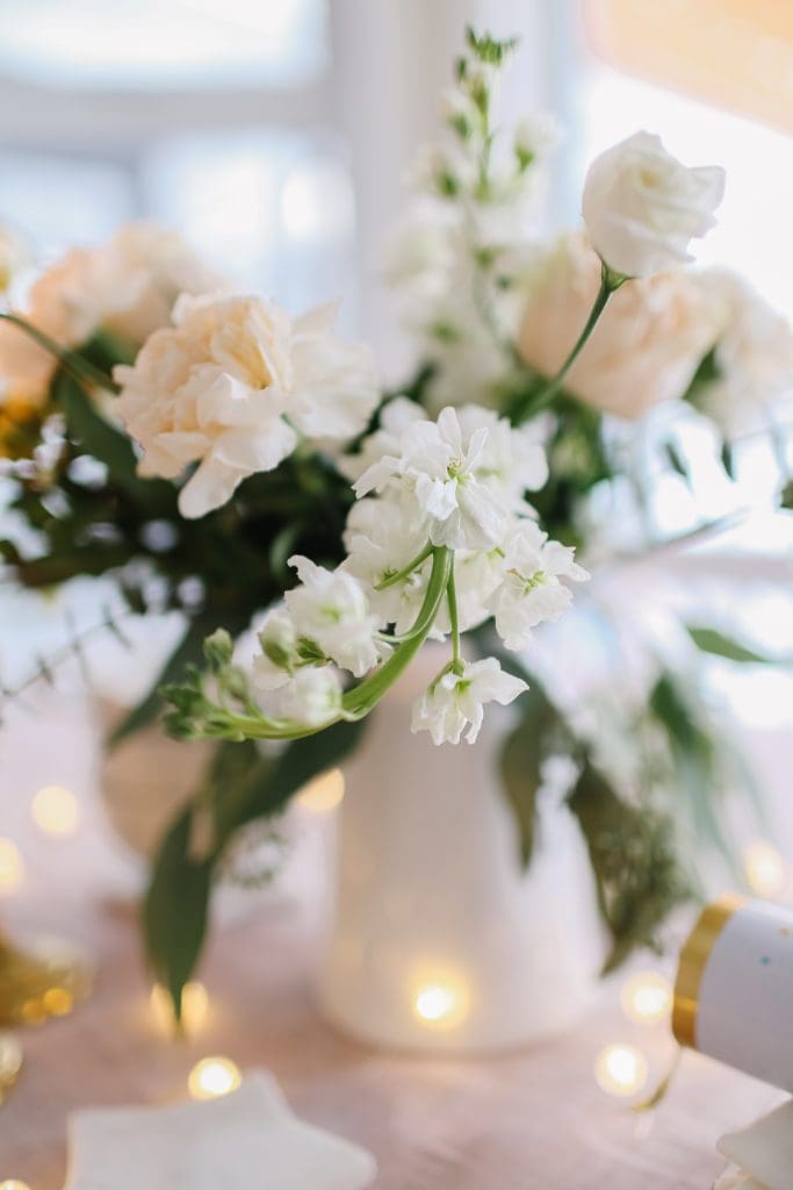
> Does the white ceramic vase at (453,898) have a width larger than 2 in? Yes or no?
Yes
> Does the white blossom cluster at (471,235) have a width larger than 1.2 in? Yes or no?
Yes
> Depth-wise, which is further back, the flower stem at (362,689) or the white ceramic vase at (453,898)?
The white ceramic vase
